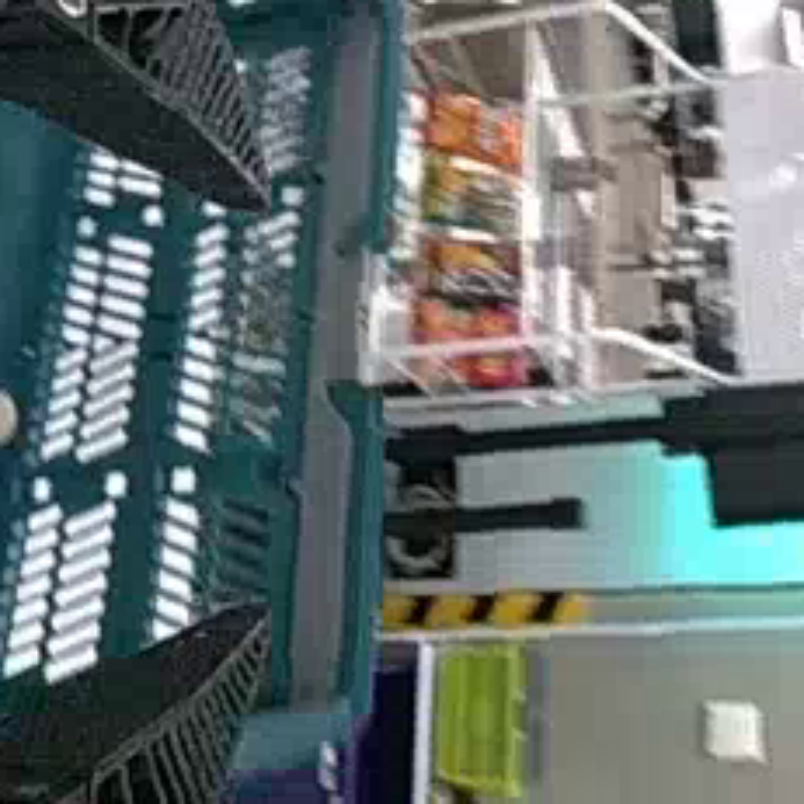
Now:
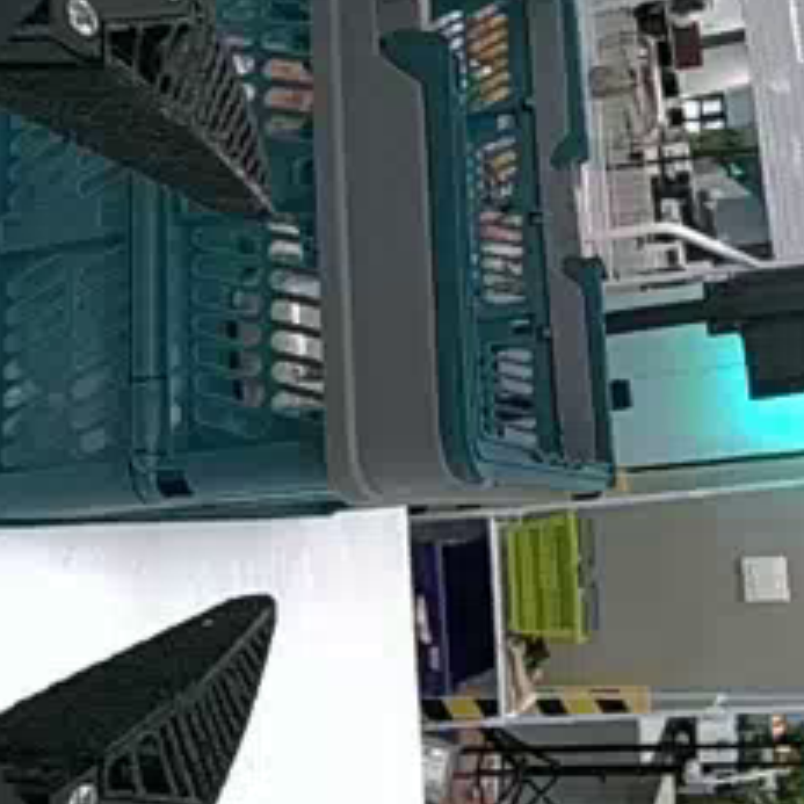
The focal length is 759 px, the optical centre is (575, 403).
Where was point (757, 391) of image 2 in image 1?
[721, 519]
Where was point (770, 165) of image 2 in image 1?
[745, 277]
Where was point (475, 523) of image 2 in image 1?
[405, 648]
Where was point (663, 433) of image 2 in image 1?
[627, 554]
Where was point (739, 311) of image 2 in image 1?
[698, 431]
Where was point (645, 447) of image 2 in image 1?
[607, 568]
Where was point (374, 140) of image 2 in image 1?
out of view
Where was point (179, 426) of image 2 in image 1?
out of view
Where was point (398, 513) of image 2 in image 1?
hidden
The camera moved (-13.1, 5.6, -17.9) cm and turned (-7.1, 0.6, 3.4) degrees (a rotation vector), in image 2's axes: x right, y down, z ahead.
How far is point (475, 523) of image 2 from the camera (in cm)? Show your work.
Same point in image 1: (405, 648)
Lens distortion: small
Corrected for the turn = (405, 648) rotated by (7.1, -0.6, -3.4) degrees = (414, 558)
Parallax in x = 414 - 475 = -61 px
Pixels from centre = 414 - 575 = -161 px
Depth = (focal length * move right - pixels from centre * move ahead) / parallax = (759 * (-13.1) - (-161) * (-17.9)) / (-61) = (-9942.9 - 2881.9) / (-61) = -12824.8 / (-61) = 210.2 cm
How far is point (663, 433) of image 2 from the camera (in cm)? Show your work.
Same point in image 1: (627, 554)
Lens distortion: small
Corrected for the turn = (627, 554) rotated by (7.1, -0.6, -3.4) degrees = (624, 455)
Parallax in x = 624 - 663 = -39 px
Pixels from centre = 624 - 575 = 49 px
Depth = (focal length * move right - pixels from centre * move ahead) / parallax = (759 * (-13.1) - 49 * (-17.9)) / (-39) = (-9942.9 - (-877.1)) / (-39) = -9065.8 / (-39) = 232.5 cm
